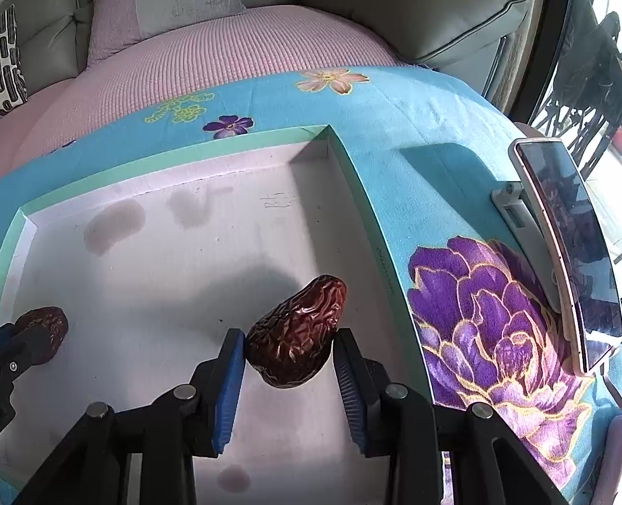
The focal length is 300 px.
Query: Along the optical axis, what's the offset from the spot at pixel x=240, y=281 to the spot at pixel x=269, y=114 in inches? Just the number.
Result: 3.5
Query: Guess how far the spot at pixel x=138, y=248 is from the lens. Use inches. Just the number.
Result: 6.9
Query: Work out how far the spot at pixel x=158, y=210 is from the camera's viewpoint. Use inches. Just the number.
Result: 7.6
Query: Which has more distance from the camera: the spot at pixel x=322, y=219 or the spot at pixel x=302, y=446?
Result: spot at pixel x=322, y=219
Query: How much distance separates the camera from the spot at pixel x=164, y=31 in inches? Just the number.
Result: 18.2
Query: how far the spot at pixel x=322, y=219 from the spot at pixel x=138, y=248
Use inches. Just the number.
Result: 5.0
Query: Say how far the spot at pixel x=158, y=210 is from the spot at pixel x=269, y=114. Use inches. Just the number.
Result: 5.4
